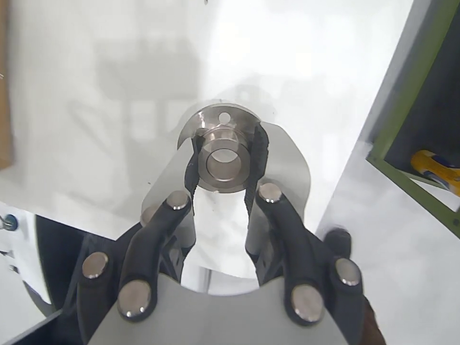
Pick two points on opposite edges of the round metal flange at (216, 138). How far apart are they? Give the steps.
Real size: about 5.0 cm
Opposite edges: (207, 189), (224, 103)
Size in pixels = sqrt((224 - 207)^2 + (189 - 103)^2) = 88 px
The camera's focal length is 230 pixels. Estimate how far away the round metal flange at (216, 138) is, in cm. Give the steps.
Distance = focal length * real size / size in pixels = 230 * 5.0 / 88 = 13.1 cm
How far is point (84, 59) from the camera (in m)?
0.159
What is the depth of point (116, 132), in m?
0.172
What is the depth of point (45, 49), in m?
0.160
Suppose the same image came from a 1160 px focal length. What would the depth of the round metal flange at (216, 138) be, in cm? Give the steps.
Distance = focal length * real size / size in pixels = 1160 * 5.0 / 88 = 65.9 cm
